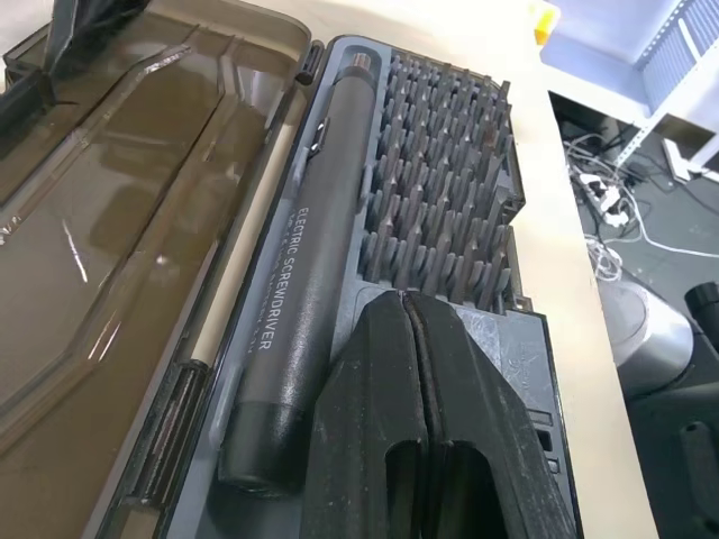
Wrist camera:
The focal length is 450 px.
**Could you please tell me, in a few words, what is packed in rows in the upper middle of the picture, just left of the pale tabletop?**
Dark metal screwdriver bits

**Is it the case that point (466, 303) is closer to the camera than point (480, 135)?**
yes

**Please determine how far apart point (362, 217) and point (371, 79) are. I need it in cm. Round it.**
about 7 centimetres

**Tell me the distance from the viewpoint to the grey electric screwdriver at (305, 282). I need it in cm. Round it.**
about 10 centimetres

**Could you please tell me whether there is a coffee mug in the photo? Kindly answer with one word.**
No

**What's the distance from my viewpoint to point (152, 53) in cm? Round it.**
about 17 centimetres

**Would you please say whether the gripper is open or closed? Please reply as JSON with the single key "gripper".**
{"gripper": "closed"}

